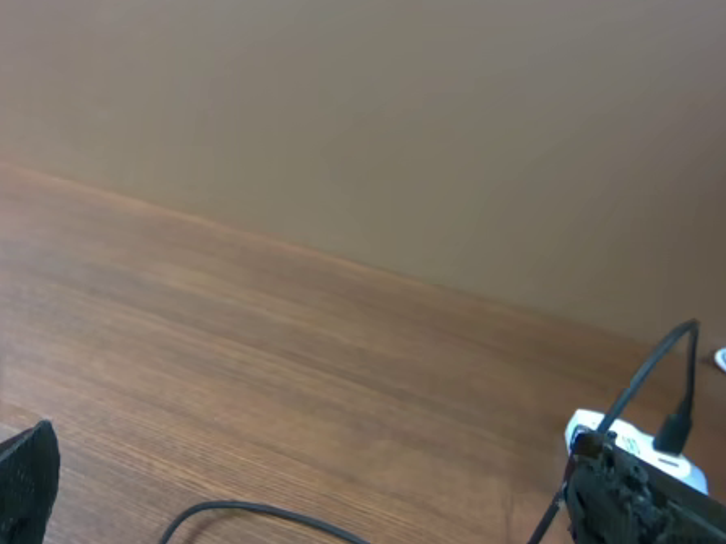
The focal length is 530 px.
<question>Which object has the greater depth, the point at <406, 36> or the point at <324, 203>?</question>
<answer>The point at <324, 203> is the farther one.</answer>
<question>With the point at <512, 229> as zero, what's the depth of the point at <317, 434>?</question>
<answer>Just about -23.0 cm.</answer>
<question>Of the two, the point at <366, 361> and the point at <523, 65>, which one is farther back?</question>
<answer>I think the point at <523, 65>.</answer>
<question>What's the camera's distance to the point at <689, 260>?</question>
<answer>Roughly 57.7 cm.</answer>
